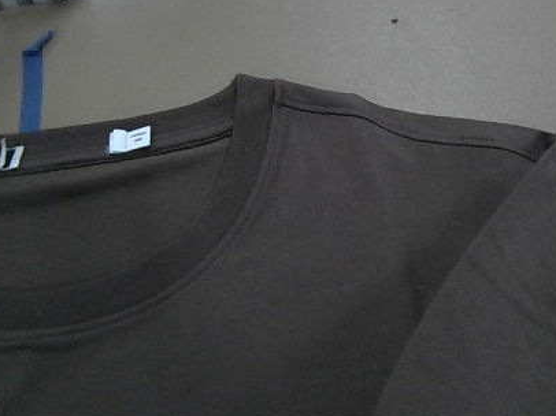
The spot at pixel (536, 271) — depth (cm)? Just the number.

25.2

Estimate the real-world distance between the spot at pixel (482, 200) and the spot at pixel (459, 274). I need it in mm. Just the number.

36

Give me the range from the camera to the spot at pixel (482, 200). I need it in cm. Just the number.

26.8

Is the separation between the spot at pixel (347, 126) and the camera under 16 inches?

Yes.

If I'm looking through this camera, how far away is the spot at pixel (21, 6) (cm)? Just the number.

34.6

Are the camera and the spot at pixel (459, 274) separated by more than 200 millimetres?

Yes.

